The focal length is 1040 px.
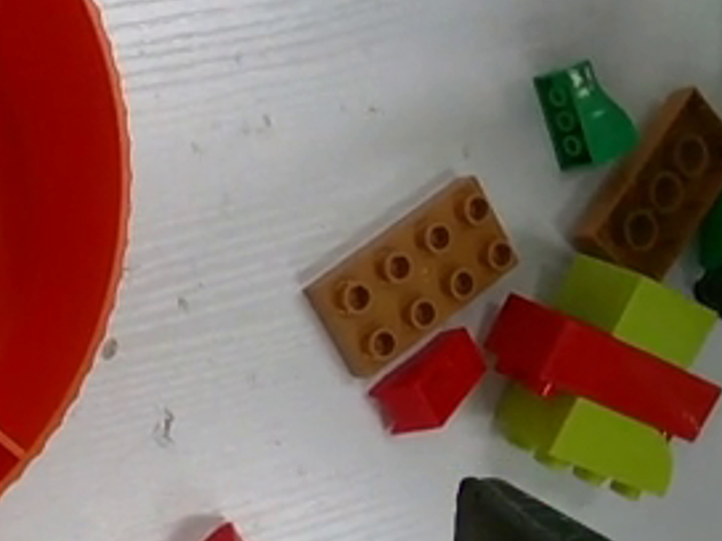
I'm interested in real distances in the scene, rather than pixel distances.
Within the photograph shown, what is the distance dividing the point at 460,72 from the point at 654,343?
0.328 ft

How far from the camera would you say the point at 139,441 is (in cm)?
28.0

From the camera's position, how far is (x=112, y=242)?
183 millimetres

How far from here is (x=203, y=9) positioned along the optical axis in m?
0.29

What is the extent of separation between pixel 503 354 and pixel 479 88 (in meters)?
0.08

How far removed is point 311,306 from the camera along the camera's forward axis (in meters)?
0.31

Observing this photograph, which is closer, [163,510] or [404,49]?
[163,510]

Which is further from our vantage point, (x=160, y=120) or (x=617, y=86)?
(x=617, y=86)

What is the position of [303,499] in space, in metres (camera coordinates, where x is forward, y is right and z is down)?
(0.305, -0.017, 0.068)

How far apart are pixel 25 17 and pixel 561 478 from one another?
0.774ft

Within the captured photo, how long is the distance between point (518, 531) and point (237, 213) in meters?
0.19

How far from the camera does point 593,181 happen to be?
1.185 ft

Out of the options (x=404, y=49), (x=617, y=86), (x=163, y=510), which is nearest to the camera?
(x=163, y=510)

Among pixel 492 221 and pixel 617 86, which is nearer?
pixel 492 221

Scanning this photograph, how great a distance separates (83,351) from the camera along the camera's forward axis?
180mm

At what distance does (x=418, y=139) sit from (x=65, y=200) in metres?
0.14

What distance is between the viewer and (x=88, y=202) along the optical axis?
197mm

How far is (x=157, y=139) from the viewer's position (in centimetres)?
28.5

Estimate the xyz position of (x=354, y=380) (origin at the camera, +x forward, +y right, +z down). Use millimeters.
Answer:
(315, -2, 33)

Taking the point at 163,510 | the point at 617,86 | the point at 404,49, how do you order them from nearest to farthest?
the point at 163,510 → the point at 404,49 → the point at 617,86

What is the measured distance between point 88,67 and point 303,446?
153mm

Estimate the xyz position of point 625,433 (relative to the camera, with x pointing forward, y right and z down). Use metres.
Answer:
(0.323, 0.077, 0.049)

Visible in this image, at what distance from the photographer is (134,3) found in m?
0.28
